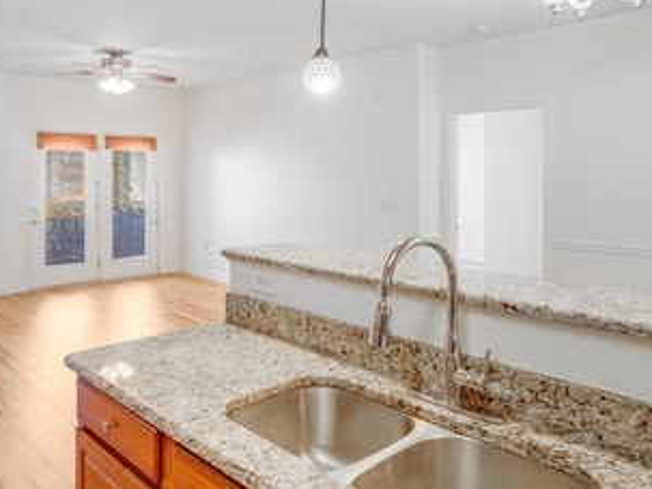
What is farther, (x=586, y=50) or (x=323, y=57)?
(x=586, y=50)

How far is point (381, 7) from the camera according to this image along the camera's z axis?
4.26m

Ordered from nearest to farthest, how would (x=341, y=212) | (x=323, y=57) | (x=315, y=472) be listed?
(x=315, y=472) < (x=323, y=57) < (x=341, y=212)

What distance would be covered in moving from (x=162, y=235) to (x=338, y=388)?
6891mm

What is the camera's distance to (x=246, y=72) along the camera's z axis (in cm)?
682

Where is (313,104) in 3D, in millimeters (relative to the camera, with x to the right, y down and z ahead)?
(-177, -1629, 6515)

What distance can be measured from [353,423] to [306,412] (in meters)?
0.14

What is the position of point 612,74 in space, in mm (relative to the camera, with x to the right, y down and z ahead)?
(2273, -1402, 4827)

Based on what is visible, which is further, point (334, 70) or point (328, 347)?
point (334, 70)

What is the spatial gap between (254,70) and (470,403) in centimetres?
581

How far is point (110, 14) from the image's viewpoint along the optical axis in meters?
4.14

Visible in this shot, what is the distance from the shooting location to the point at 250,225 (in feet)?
24.5

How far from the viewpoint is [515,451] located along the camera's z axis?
142 cm

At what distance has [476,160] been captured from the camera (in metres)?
7.84

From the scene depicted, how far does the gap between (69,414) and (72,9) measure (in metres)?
2.86

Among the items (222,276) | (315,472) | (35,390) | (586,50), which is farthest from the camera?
(222,276)

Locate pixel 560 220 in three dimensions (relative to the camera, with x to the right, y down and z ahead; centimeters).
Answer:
(197, -24, 525)

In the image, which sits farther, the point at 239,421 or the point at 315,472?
the point at 239,421

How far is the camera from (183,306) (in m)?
6.31

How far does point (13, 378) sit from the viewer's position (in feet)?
13.6

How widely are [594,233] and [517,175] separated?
2.21 m

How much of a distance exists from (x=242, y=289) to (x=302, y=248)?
0.36m

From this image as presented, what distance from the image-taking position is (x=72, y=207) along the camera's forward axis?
7179 mm
